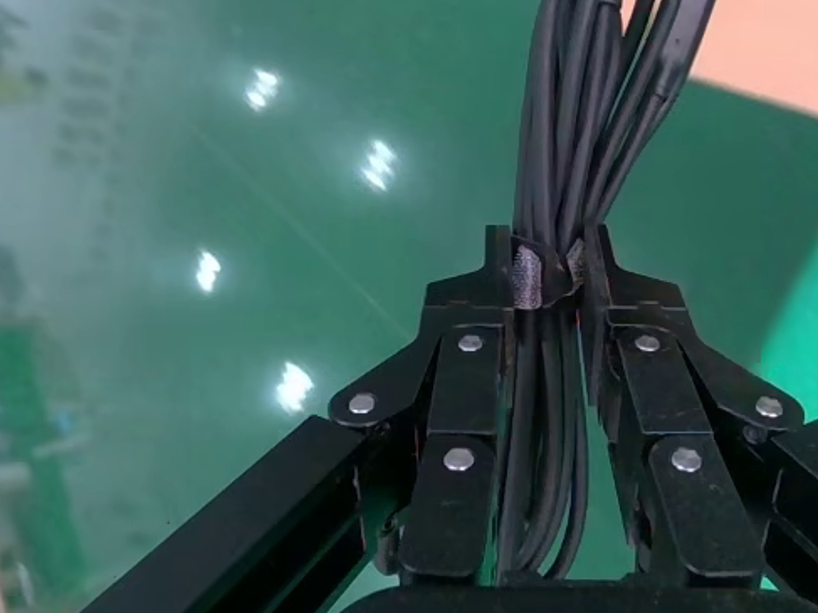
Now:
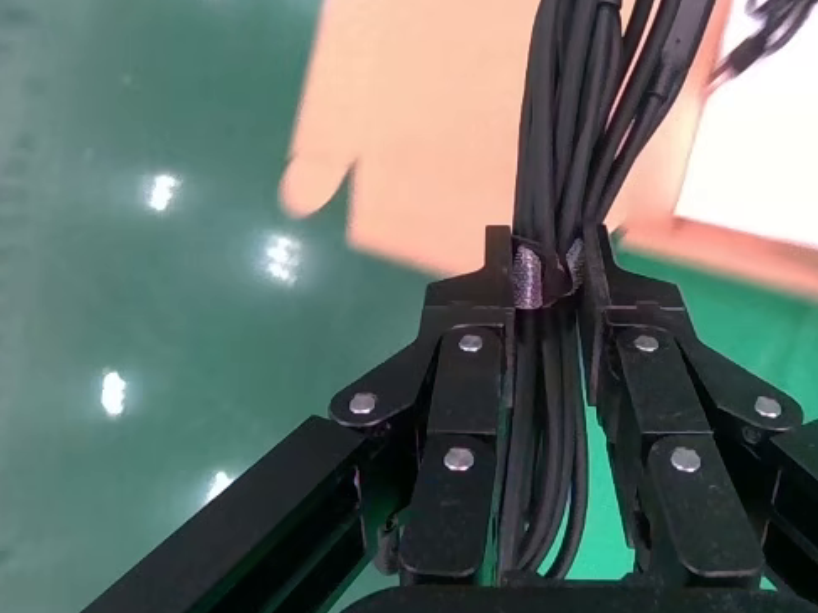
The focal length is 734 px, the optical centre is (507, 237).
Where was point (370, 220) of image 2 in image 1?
hidden
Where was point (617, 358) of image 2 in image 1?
on the gripper
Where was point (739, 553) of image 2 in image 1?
on the gripper
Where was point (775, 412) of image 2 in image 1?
on the gripper
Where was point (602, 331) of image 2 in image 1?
on the gripper
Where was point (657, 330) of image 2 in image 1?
on the gripper
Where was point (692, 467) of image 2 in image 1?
on the gripper
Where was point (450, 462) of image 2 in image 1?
on the gripper
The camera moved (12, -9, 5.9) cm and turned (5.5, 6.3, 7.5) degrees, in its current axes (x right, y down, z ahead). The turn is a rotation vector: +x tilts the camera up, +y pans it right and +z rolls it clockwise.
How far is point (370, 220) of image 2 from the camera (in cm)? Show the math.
In image 1: hidden, so can't triangulate
Estimated depth ≈ 41.6 cm
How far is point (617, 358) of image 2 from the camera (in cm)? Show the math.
In image 1: it moves with the camera, so can't triangulate
Estimated depth ≈ 12.1 cm
